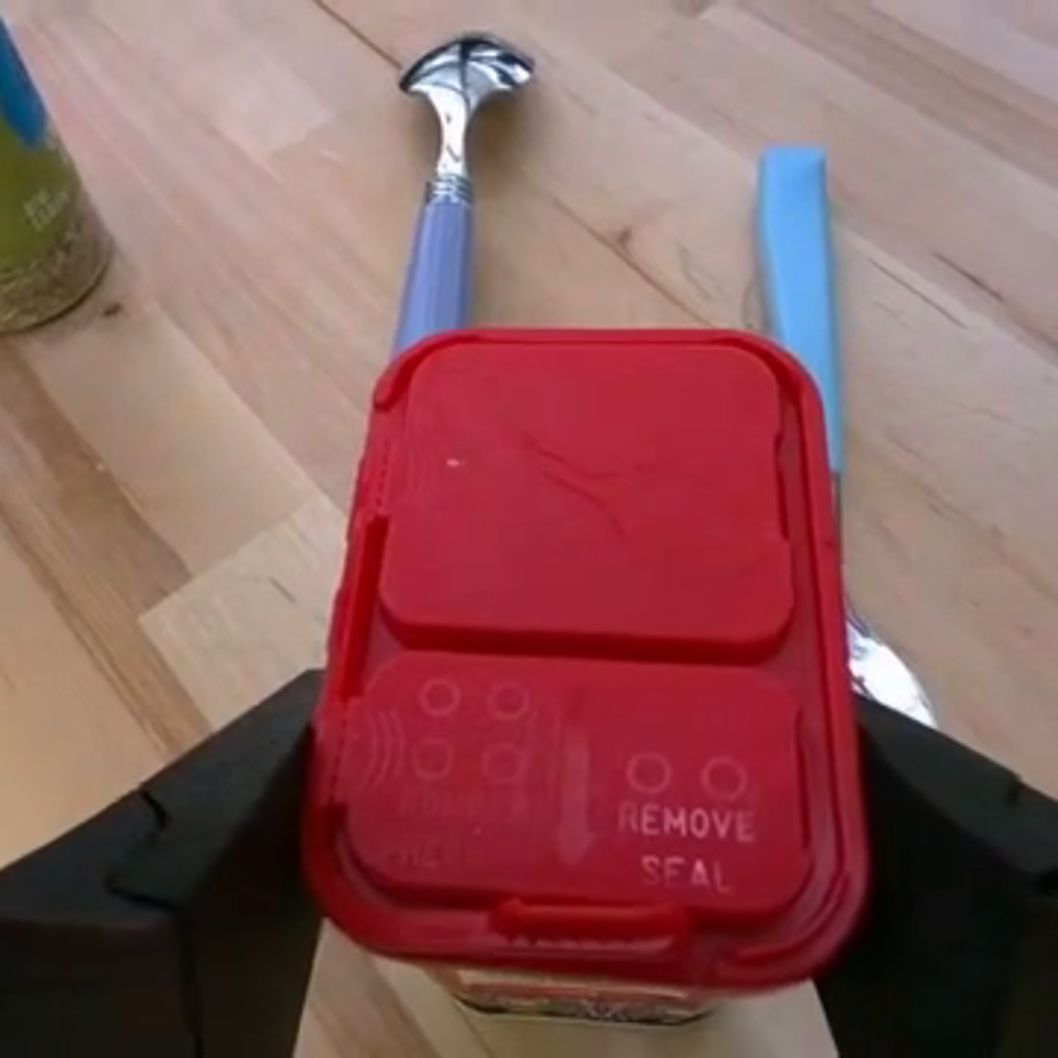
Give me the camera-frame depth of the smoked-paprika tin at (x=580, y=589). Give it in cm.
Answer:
8.7 centimetres
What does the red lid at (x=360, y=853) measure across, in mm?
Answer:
46 millimetres
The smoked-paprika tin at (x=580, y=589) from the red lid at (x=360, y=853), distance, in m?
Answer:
0.030 metres
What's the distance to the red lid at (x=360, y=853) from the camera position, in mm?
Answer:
78 millimetres
